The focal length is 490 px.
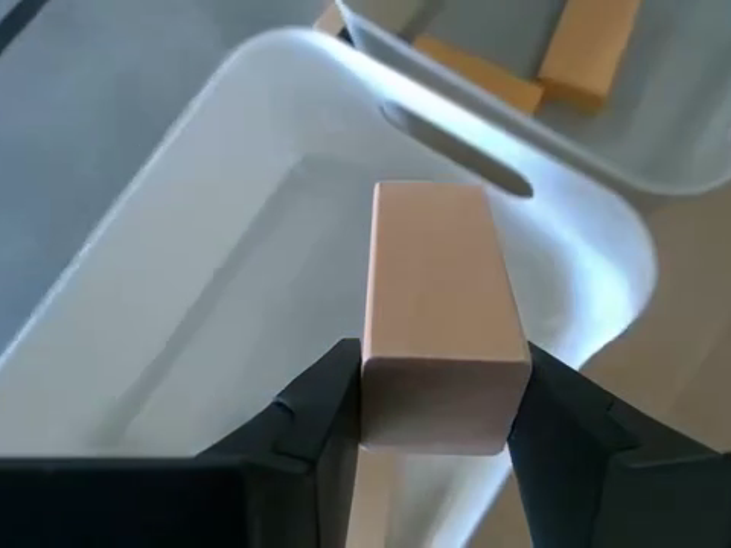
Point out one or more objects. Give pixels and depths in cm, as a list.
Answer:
- white bin [201, 261]: 20.2 cm
- plain-wood bar [433, 289]: 10.1 cm

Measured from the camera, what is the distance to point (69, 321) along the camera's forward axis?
15.6 cm

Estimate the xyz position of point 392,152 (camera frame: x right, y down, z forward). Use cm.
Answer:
(1.1, -4.7, 19.3)

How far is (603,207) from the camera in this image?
0.13m

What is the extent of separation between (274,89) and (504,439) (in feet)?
0.44

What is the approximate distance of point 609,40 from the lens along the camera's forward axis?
20.6 centimetres

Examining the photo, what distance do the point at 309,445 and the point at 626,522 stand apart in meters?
0.04

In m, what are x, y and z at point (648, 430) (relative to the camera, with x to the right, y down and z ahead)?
(0.039, 0.021, 0.065)

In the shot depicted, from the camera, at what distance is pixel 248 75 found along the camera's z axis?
16.0 centimetres

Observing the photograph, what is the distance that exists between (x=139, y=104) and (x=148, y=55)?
14.0cm

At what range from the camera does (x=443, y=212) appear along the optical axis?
125 millimetres

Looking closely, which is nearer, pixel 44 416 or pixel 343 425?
pixel 343 425

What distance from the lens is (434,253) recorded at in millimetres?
111

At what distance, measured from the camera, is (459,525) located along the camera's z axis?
15.4 centimetres

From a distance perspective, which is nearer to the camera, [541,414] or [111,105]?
[541,414]

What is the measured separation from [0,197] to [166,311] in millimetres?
1351

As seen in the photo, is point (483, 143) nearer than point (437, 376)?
No

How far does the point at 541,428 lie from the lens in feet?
0.25
